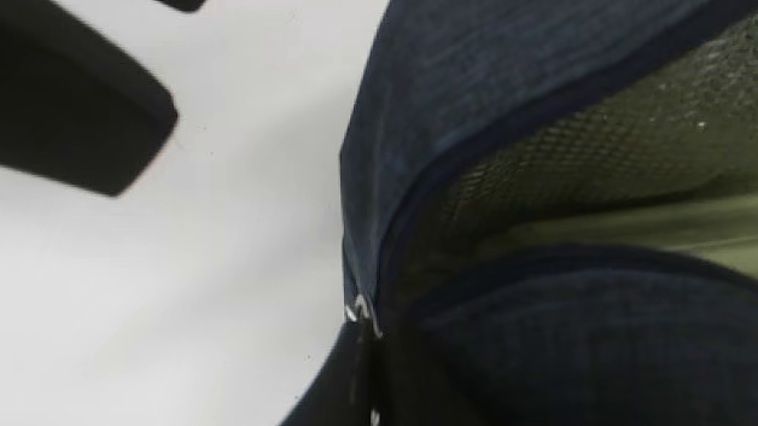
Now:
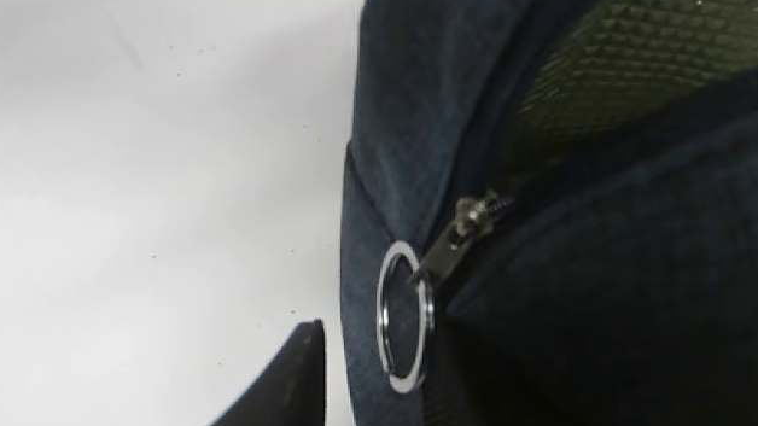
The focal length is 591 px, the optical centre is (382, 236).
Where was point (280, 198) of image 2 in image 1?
[298, 250]
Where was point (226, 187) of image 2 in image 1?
[253, 242]
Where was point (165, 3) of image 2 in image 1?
[201, 83]
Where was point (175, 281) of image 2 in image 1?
[212, 323]
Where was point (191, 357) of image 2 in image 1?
[225, 387]
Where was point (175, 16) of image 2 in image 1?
[210, 95]
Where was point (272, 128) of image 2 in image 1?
[291, 190]
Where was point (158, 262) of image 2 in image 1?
[198, 307]
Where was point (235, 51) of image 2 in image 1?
[260, 123]
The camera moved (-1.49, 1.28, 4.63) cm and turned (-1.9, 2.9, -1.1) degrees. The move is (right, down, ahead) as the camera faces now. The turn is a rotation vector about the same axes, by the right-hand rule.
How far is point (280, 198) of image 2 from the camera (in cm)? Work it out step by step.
In image 1: (298, 250)
Lens distortion: small
With the camera's turn undone = (298, 250) rotated by (1.9, -2.9, 1.1) degrees = (267, 229)
Shift in y = 229 − 198 = 31 px
Pixels from centre = 229 − 236 = -7 px
Depth = (focal length × move down − pixels from centre × move ahead) / shift = (591 × 1.28 − (-7) × 4.63) / 31 = (756.48 − (-32.41)) / 31 = 788.89 / 31 = 25.4 cm
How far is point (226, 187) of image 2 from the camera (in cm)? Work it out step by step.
In image 1: (253, 242)
Lens distortion: small
With the camera's turn undone = (253, 242) rotated by (1.9, -2.9, 1.1) degrees = (221, 220)
Shift in y = 220 − 187 = 33 px
Pixels from centre = 220 − 236 = -16 px
Depth = (focal length × move down − pixels from centre × move ahead) / shift = (591 × 1.28 − (-16) × 4.63) / 33 = (756.48 − (-74.08)) / 33 = 830.56 / 33 = 25.2 cm
